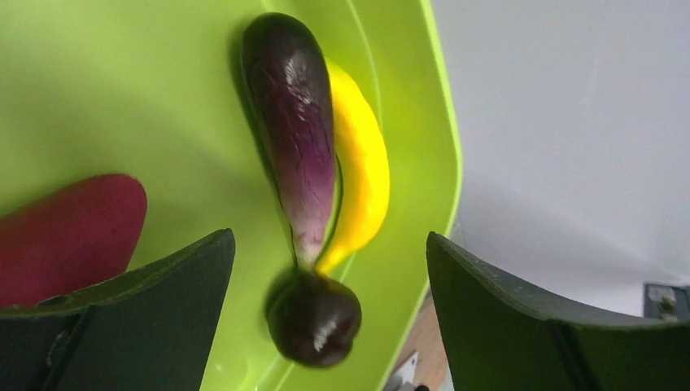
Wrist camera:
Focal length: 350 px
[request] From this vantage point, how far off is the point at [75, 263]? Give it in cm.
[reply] Roughly 11.8 centimeters
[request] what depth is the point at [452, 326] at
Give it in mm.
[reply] Roughly 112 millimeters
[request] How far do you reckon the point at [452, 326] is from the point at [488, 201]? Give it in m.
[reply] Roughly 0.396 meters
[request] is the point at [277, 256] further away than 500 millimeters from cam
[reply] No
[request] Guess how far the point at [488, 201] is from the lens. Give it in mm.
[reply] Roughly 473 millimeters
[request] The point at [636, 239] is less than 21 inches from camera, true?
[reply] Yes
